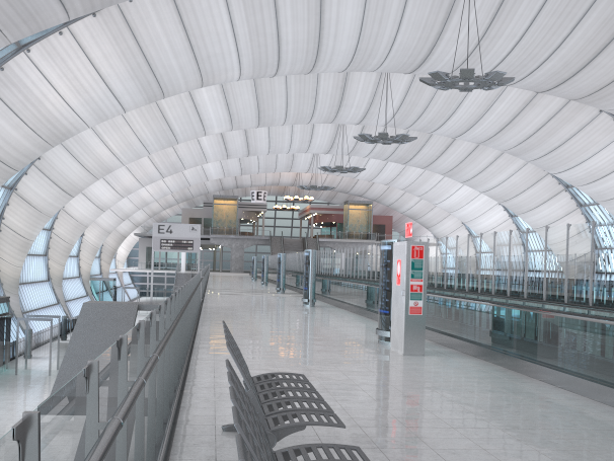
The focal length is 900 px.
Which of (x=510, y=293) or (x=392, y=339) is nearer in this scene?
(x=392, y=339)

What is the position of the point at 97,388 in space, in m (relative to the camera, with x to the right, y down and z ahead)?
(-0.65, 0.49, 2.80)

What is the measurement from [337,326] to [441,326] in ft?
13.0

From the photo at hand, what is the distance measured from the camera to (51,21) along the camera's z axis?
28.5 meters

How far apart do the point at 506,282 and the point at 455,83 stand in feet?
72.6

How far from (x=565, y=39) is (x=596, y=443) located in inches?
1517

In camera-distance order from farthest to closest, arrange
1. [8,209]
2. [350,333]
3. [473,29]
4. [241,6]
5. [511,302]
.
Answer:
1. [8,209]
2. [473,29]
3. [241,6]
4. [350,333]
5. [511,302]

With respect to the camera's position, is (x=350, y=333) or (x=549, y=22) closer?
(x=350, y=333)

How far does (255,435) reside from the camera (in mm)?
3334

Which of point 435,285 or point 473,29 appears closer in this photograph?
point 435,285

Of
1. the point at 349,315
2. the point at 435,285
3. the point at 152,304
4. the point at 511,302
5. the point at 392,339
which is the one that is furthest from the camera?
the point at 152,304

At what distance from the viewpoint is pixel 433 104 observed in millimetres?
61781

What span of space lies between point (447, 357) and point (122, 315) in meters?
15.0

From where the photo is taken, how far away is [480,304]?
47.5 feet

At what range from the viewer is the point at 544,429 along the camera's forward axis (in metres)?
7.94

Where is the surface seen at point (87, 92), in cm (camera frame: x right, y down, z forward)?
(-1023, -642, 4211)

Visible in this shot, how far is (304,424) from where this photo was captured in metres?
5.24

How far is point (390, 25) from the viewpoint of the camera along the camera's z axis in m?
42.5

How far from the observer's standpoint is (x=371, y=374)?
38.0ft

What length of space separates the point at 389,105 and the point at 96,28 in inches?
1084

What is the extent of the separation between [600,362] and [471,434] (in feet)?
10.0

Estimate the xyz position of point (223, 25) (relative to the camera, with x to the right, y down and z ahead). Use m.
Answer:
(-3.78, -9.24, 40.89)

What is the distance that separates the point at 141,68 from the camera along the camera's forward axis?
1654 inches
